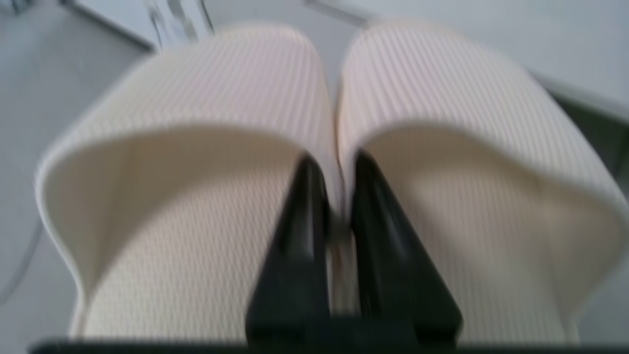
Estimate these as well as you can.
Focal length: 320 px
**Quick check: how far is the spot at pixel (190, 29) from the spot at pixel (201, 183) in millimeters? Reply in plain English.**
The distance separating the spot at pixel (190, 29) and the spot at pixel (201, 183) is roughly 743 mm.

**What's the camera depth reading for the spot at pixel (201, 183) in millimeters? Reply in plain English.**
In this image, the depth of the spot at pixel (201, 183) is roughly 215 mm.

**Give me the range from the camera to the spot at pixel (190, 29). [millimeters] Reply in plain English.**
From where the picture was taken, the spot at pixel (190, 29) is about 811 mm away.

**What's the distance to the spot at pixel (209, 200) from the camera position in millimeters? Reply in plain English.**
The spot at pixel (209, 200) appears at a camera distance of 207 mm.

